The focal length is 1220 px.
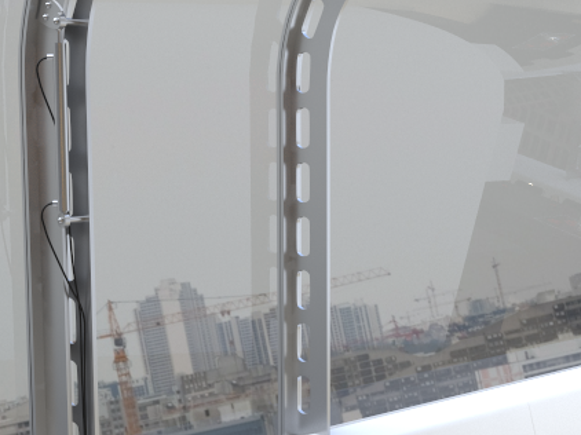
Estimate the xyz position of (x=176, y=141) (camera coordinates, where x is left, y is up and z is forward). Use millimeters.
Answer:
(578, 386, 6238)

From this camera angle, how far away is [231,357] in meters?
6.57

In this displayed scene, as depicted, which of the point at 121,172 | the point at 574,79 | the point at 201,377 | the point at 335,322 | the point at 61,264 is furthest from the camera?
the point at 574,79

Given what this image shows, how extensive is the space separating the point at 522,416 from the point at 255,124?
99.8 inches

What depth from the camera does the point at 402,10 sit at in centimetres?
718

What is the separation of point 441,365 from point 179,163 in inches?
98.6

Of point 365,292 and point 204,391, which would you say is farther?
point 365,292

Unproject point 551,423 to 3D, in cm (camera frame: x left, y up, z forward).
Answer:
(-165, -130, 768)

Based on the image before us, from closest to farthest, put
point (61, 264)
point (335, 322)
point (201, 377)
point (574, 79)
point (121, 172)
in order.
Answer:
point (61, 264) → point (121, 172) → point (201, 377) → point (335, 322) → point (574, 79)

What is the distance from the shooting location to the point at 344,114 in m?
7.07

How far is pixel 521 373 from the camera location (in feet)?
27.6

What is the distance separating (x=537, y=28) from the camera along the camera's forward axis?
814 centimetres

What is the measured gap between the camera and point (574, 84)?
8655 millimetres

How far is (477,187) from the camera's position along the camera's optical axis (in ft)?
26.1

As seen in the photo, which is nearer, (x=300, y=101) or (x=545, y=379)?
(x=300, y=101)

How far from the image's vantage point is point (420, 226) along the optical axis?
759cm

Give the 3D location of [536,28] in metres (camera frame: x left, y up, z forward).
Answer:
(-1.61, 1.24, 8.12)

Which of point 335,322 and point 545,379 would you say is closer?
point 335,322

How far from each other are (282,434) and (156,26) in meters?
2.38

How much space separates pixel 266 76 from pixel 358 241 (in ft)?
3.91

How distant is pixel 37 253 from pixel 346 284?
2.13 meters

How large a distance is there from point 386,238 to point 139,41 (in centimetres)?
213

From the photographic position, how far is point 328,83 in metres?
6.53
